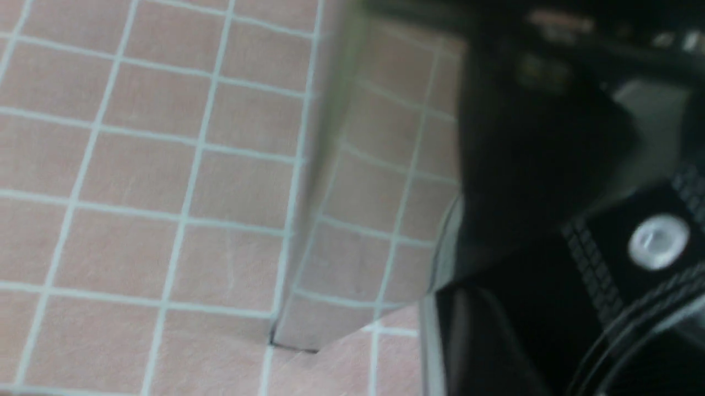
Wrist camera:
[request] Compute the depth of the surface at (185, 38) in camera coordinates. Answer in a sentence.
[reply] That's 26.2 centimeters.
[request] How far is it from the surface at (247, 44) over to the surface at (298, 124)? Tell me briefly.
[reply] About 5.4 centimeters apart.
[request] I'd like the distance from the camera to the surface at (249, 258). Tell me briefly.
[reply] Somewhere near 23.1 centimeters.
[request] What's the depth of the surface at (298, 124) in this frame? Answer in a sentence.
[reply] The surface at (298, 124) sits about 26.0 centimeters away.
